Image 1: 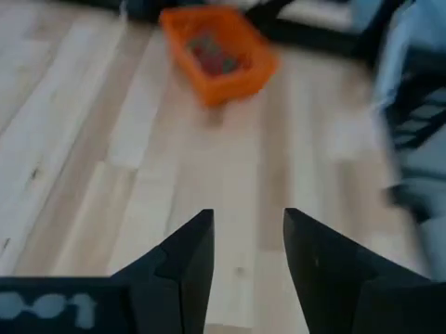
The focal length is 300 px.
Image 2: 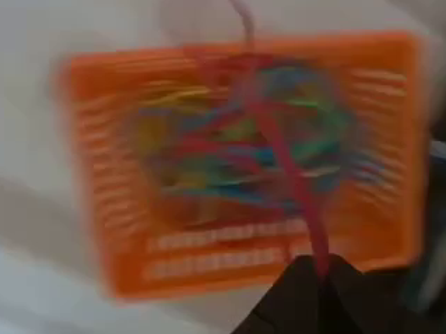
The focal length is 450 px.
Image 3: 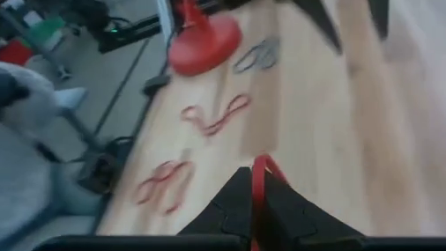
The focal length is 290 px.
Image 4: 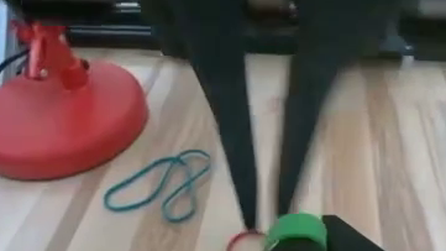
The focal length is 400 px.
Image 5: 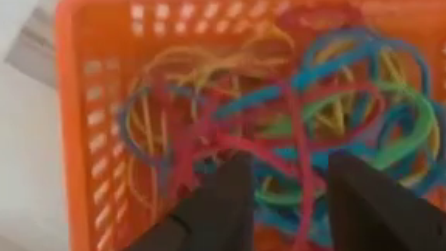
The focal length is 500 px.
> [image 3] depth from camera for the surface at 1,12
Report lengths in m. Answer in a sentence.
The surface at 1,12 sits 2.811m from the camera.
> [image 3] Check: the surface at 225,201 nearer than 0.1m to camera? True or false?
True
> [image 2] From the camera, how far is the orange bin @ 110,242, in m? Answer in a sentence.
Seen from the camera, the orange bin @ 110,242 lies at a depth of 0.218m.
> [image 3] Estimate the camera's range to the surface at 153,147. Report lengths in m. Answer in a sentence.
The surface at 153,147 has a depth from the camera of 0.432m.
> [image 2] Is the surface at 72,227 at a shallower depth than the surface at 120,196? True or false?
False
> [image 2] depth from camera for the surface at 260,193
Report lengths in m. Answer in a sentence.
The range from the camera to the surface at 260,193 is 0.248m.
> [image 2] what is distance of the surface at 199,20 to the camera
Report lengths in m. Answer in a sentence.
In camera coordinates, the surface at 199,20 has a depth of 0.242m.
